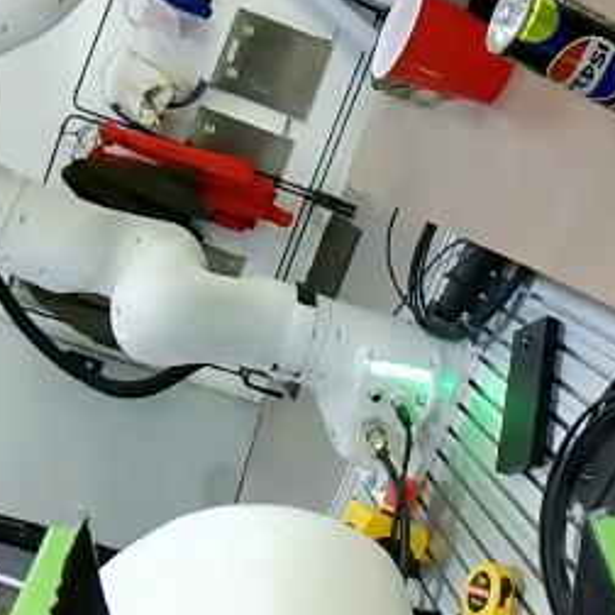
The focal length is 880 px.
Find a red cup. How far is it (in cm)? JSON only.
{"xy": [435, 40], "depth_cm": 75.4}
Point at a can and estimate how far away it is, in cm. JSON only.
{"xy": [552, 35], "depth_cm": 47.7}
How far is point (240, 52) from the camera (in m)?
4.718
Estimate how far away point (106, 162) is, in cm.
463.5
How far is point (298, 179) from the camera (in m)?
4.897
